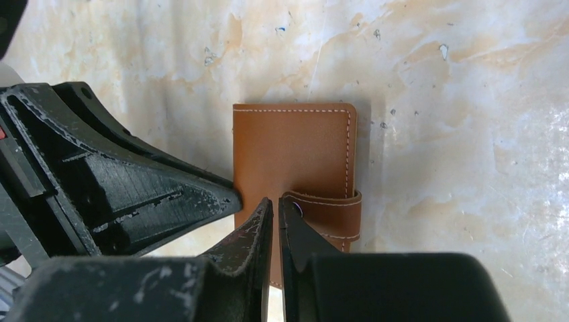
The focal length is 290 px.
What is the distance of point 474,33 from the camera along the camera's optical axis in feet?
0.380

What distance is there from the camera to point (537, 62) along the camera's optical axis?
0.351 feet

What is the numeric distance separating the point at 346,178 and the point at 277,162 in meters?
0.039

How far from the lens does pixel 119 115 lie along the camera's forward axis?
0.257 m

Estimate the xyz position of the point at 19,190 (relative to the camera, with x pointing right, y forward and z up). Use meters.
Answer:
(-0.125, 0.135, -0.013)

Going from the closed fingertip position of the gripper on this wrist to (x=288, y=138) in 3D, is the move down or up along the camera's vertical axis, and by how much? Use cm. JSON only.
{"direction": "up", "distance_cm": 3.3}

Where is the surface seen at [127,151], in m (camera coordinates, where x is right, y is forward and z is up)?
(-0.087, 0.160, 0.006)

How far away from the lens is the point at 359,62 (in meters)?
0.141

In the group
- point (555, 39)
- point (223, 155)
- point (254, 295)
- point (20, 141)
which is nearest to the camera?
point (254, 295)

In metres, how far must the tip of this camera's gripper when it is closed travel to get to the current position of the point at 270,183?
0.017

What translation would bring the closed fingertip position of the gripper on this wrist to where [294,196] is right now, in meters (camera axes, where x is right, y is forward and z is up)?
(0.009, 0.002, 0.003)

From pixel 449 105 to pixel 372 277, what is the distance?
0.116 m

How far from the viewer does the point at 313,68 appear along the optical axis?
155 millimetres

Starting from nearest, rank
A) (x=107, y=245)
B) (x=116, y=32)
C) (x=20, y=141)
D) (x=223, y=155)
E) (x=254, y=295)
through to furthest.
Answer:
(x=254, y=295) → (x=20, y=141) → (x=107, y=245) → (x=223, y=155) → (x=116, y=32)

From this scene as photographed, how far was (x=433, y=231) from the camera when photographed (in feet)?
0.441

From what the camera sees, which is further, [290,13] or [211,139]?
[211,139]

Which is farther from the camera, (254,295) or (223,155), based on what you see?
(223,155)

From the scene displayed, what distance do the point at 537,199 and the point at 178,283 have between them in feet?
0.450

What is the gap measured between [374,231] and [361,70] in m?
0.081

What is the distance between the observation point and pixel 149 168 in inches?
6.15

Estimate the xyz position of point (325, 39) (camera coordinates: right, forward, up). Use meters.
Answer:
(0.021, 0.149, 0.064)

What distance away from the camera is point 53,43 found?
1.005 feet

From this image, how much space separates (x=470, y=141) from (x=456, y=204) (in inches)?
1.13

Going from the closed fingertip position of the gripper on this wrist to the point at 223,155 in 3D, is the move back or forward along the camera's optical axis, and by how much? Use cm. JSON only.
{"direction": "forward", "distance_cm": 4.9}

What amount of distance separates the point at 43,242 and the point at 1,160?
42 millimetres

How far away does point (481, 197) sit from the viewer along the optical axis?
12.2cm

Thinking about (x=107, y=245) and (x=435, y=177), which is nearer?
(x=435, y=177)
